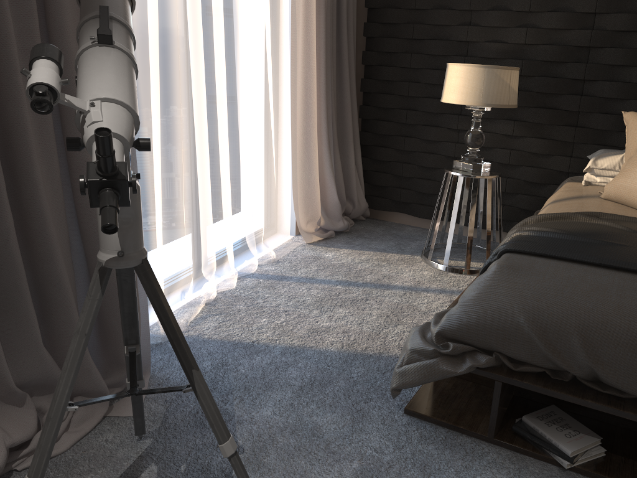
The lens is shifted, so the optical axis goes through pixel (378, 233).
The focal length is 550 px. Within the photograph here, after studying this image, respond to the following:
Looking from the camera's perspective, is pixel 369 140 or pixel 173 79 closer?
pixel 173 79

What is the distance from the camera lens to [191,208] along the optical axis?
257cm

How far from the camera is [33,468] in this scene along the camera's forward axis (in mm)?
1157

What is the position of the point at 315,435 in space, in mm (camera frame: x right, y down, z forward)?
(-213, 674, 1822)

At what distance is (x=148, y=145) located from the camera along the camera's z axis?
3.15 ft

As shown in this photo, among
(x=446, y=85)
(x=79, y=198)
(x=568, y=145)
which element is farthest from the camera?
(x=568, y=145)

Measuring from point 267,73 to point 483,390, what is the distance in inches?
80.1

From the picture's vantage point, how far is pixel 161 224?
2318 mm

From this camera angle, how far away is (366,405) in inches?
78.9

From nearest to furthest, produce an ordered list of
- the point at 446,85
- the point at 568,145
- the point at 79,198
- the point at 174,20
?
the point at 79,198 < the point at 174,20 < the point at 446,85 < the point at 568,145

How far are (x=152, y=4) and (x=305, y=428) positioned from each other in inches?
65.2

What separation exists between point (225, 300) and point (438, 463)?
1.48 metres

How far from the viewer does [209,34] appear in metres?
2.47

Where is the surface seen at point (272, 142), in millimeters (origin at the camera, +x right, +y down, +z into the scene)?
(-625, -532, 3211)

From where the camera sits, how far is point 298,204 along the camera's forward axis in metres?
3.67

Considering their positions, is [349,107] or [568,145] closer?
[568,145]

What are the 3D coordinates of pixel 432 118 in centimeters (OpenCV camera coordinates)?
(39, -84, 402)

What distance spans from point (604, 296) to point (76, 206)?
1689 millimetres

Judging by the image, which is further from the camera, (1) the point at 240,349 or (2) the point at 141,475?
(1) the point at 240,349

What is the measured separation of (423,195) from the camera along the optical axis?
419cm

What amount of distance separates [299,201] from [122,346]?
1947 mm

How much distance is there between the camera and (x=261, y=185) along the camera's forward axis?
3.15 metres

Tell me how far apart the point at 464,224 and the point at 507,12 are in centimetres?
148
